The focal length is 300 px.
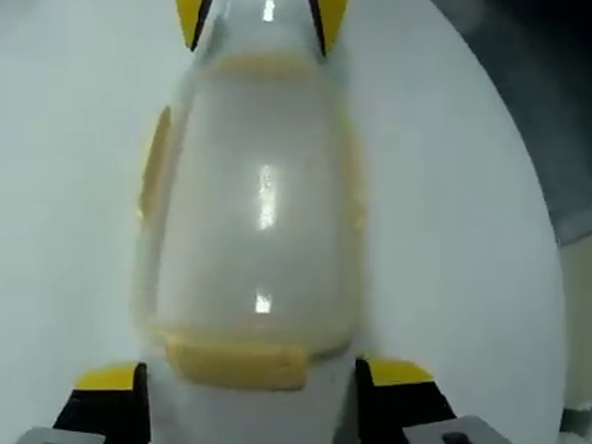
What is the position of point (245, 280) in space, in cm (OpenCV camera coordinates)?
(-2.4, 2.8, 14.2)

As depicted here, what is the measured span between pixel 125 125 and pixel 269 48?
124mm

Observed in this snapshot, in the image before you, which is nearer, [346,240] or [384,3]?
[346,240]

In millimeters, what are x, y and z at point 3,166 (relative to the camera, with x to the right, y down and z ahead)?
(-237, -48, 152)

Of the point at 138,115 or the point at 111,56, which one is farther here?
the point at 111,56

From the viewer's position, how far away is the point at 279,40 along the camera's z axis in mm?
212

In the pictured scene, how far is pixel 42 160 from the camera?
0.156 meters

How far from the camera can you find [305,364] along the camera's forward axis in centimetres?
12.7

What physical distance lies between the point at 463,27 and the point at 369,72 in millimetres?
284

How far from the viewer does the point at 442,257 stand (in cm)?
15.6

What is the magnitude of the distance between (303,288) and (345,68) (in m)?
0.165

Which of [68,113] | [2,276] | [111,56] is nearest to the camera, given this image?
[2,276]

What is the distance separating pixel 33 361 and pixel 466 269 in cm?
26.4

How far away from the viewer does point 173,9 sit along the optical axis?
22.9 cm

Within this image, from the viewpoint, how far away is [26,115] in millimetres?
172

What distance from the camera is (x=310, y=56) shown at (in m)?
0.205

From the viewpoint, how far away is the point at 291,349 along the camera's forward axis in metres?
0.128

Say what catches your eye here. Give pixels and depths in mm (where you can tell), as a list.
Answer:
- clear plastic container (255,218)
- white table (4,211): 140 mm
